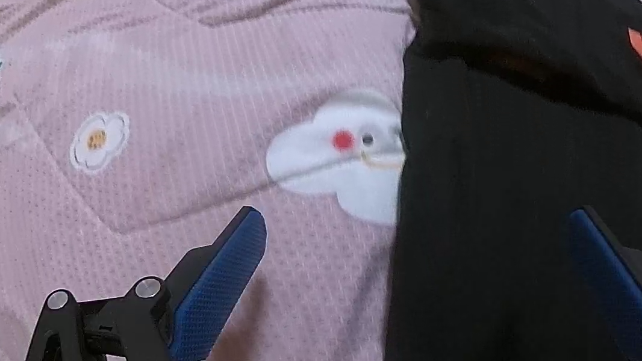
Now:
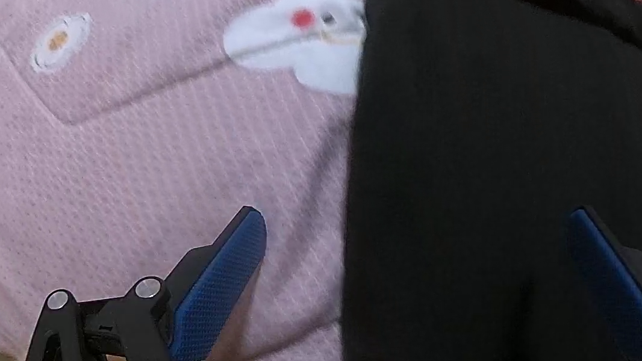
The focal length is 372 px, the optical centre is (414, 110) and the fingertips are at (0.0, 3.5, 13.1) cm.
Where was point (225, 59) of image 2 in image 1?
[269, 182]
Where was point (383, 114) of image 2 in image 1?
[421, 237]
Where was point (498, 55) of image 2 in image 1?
[528, 170]
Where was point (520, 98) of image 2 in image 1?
[546, 214]
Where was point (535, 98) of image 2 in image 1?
[561, 211]
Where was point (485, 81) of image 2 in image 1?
[515, 200]
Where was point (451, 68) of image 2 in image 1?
[485, 192]
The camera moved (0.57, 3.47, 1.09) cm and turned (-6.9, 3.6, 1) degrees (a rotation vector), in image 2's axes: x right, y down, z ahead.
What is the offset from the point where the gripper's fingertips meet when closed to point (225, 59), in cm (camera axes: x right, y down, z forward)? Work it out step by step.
Match in image 1: (269, 182)
Lens distortion: too large to triangulate
Depth by eye ~ 13.7 cm
Right of the camera ~ -7.7 cm
Down from the camera ~ -2.1 cm
Offset = (right, down, depth) - fingertips = (-7.7, -2.1, 13.7) - (0.0, 3.5, 13.1) = (-7.7, -5.6, 0.6) cm
Between the fingers? no
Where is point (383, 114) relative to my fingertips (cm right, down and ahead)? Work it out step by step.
Match in image 1: (421, 237)
Lens distortion: too large to triangulate
Depth by eye ~ 13.8 cm
Right of the camera = (x - centre x) * depth / focal length = (383 - 414) * 13.8 / 372 = -1.2 cm
Down from the camera = (y - centre y) * depth / focal length = (114 - 110) * 13.8 / 372 = 0.1 cm
Offset = (right, down, depth) - fingertips = (-1.2, 0.1, 13.8) - (0.0, 3.5, 13.1) = (-1.2, -3.4, 0.7) cm
Between the fingers? no
